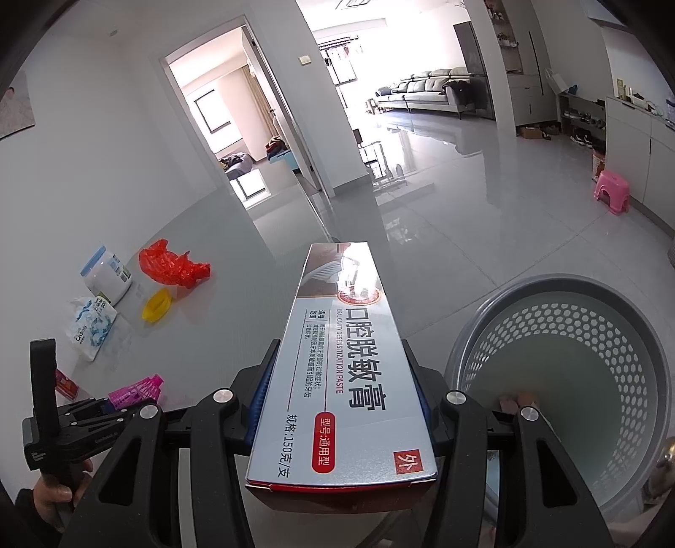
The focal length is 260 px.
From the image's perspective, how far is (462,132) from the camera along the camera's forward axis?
108.68 inches

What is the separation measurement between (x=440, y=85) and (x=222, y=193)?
4.94 meters

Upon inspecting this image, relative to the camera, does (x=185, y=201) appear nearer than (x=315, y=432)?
No

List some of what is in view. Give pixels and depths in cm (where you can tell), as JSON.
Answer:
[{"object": "long toothpaste box", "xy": [338, 371], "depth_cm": 9.2}, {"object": "pink stool", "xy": [612, 190]}, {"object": "grey perforated bin", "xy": [570, 380]}]

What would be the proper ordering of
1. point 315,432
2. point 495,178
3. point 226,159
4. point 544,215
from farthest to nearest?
point 226,159 → point 495,178 → point 544,215 → point 315,432

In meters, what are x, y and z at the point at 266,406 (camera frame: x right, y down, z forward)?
(-0.024, 0.039, 0.077)

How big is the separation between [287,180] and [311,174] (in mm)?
2030

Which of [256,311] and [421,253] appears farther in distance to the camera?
[421,253]

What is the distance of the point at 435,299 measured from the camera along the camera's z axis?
116.3cm

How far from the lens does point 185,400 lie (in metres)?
0.24

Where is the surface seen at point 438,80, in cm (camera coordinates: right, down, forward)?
(193.9, -401.9, 354.0)

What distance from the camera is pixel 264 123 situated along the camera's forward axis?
4915 millimetres

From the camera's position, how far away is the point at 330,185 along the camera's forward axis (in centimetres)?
229.4

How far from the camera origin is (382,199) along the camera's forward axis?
202.2 cm

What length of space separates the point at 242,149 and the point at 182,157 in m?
3.97

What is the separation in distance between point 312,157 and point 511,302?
7.397 ft

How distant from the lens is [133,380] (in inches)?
11.84

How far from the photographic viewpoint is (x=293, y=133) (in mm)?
2155
